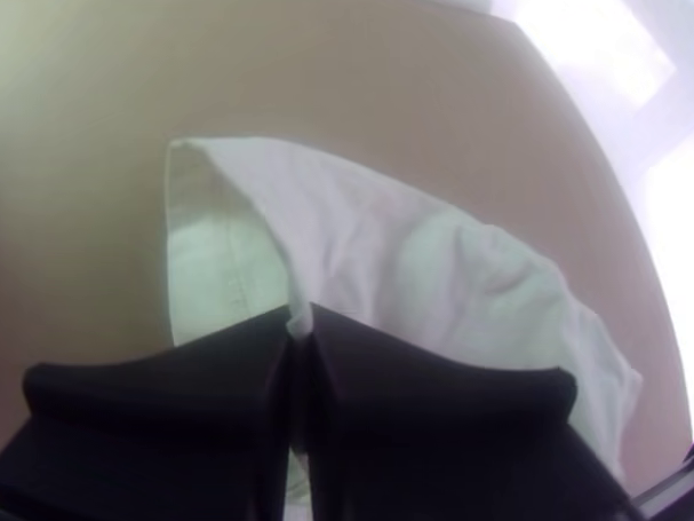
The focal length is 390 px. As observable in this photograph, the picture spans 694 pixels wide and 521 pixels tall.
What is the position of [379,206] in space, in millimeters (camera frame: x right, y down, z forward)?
(18, -30, 220)

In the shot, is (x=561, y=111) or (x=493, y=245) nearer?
(x=493, y=245)

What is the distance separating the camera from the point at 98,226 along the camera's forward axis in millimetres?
173

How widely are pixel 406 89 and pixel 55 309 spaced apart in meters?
0.29

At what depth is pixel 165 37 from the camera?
0.775 feet

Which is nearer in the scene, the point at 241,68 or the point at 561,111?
the point at 241,68

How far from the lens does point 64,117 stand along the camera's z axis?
0.609ft

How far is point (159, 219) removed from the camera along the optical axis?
18.5 cm

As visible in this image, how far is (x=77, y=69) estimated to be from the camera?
200 mm

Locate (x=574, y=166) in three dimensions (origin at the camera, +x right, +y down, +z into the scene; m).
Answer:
(0.239, -0.088, 0.352)

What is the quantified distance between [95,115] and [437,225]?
0.22 meters

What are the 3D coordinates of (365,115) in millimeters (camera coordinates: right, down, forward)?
(15, -104, 270)

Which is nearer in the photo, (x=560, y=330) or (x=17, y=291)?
(x=17, y=291)

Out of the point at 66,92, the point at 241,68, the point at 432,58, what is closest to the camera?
the point at 66,92

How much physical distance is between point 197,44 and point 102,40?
0.250 ft

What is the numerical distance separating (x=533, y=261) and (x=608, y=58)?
0.56 m

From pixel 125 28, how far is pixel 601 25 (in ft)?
2.40

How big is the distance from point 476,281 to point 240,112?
17.8cm

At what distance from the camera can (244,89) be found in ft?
0.79

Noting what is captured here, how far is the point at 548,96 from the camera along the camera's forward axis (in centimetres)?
39.6

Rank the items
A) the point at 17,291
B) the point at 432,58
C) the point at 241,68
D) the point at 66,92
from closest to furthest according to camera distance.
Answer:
the point at 17,291, the point at 66,92, the point at 241,68, the point at 432,58

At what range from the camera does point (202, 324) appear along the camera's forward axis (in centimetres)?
16.6

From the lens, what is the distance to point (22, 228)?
15.5 cm
